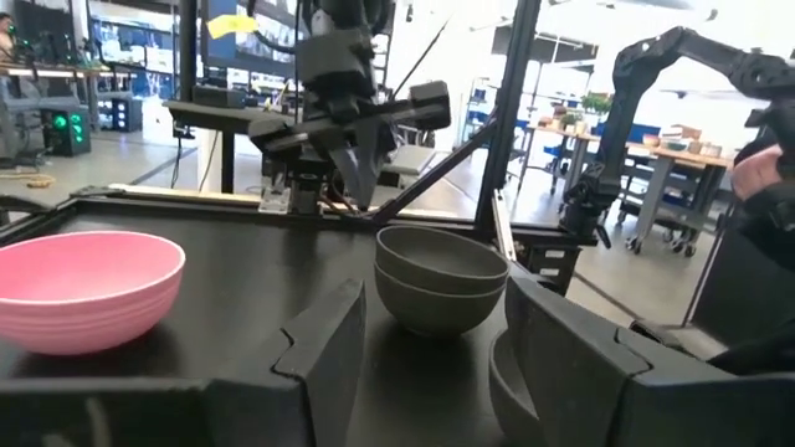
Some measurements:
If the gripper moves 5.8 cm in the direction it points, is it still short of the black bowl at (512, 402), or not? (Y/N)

Y

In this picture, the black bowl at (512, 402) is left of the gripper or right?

right

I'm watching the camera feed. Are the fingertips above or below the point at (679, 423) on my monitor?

above

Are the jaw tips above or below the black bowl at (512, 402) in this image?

above

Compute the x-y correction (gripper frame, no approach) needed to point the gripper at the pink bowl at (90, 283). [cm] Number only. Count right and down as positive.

(-32.4, 13.4)

